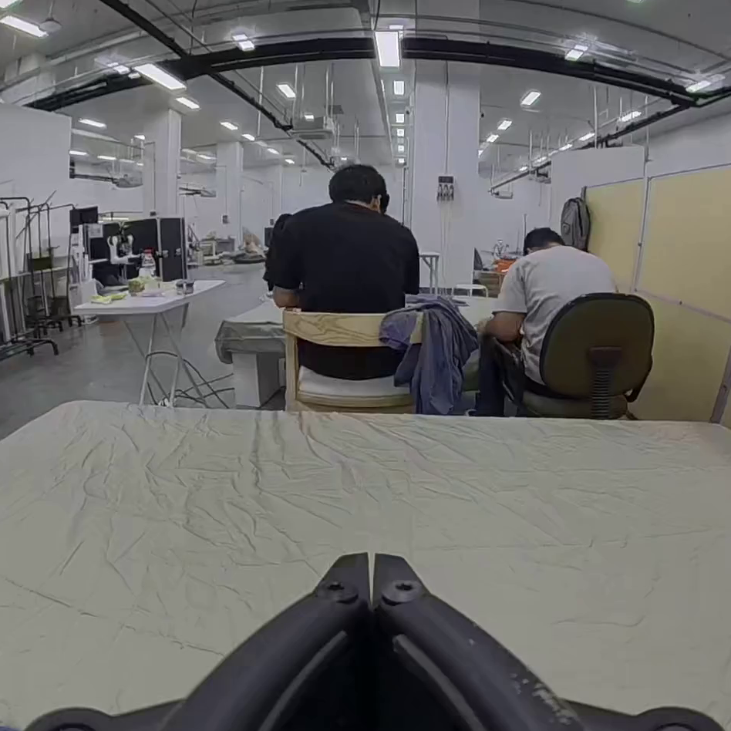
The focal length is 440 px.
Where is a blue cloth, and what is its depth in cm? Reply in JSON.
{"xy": [433, 368], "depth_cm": 125.6}
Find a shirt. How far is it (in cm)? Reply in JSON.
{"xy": [345, 257], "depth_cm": 125.0}
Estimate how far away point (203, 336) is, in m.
3.958
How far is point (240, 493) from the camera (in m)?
0.750
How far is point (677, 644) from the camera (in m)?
0.405
